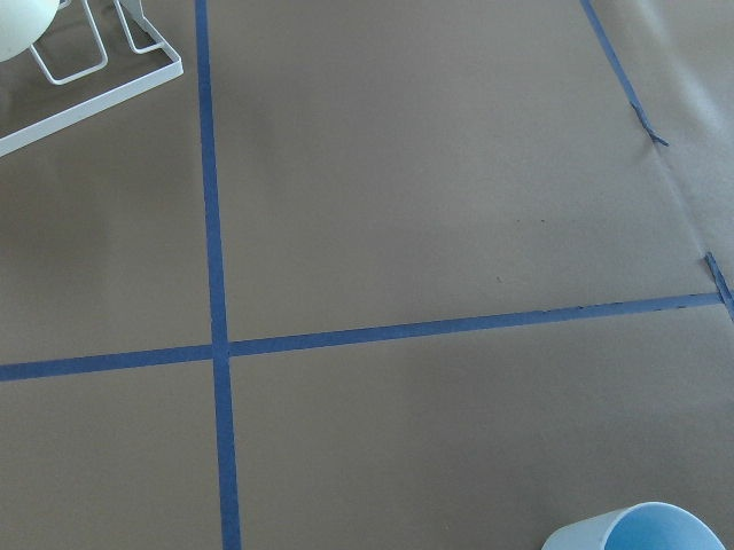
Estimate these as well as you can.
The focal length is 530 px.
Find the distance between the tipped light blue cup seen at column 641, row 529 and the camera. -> About 29.0 centimetres.
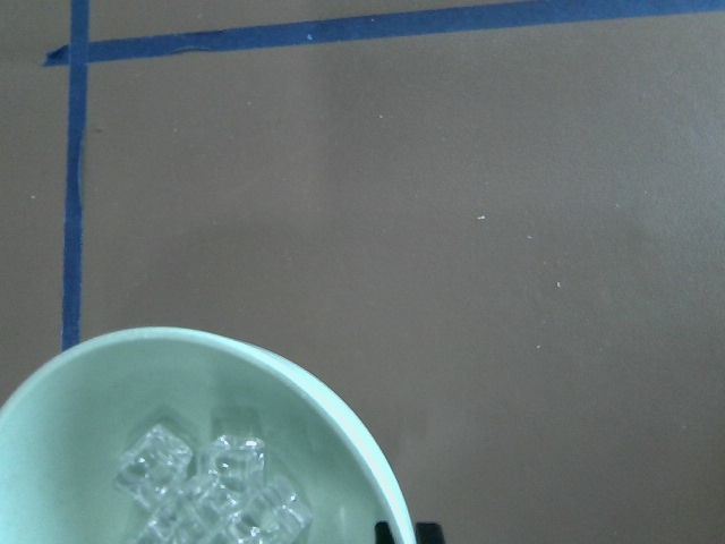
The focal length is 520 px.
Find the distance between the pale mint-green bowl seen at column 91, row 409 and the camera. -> About 17.2 centimetres.
